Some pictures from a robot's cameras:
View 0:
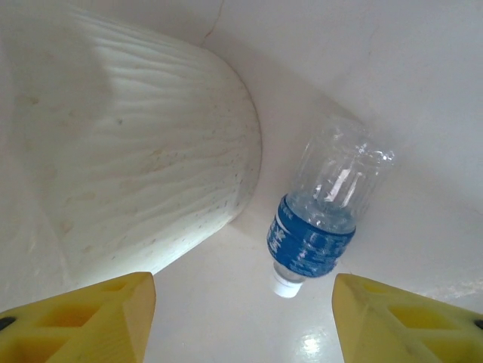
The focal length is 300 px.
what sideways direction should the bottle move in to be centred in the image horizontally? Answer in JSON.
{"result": "left"}
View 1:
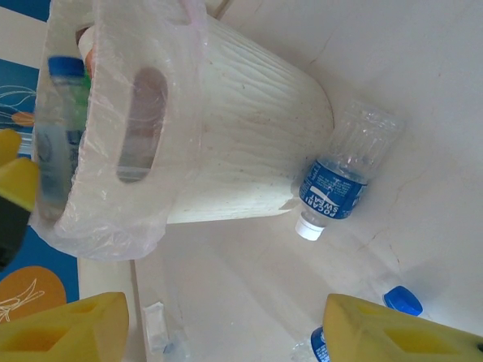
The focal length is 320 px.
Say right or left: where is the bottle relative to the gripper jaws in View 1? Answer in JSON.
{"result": "right"}
